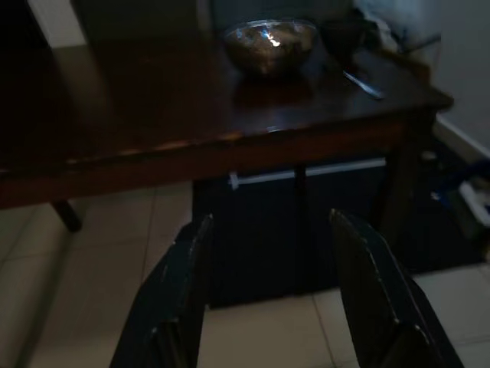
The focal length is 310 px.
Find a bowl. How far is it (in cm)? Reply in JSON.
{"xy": [271, 47], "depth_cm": 49.9}
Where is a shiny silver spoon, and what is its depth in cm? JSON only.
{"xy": [378, 95], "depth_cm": 47.4}
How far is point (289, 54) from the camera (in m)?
0.510
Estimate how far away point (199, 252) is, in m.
0.086
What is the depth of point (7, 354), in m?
0.839
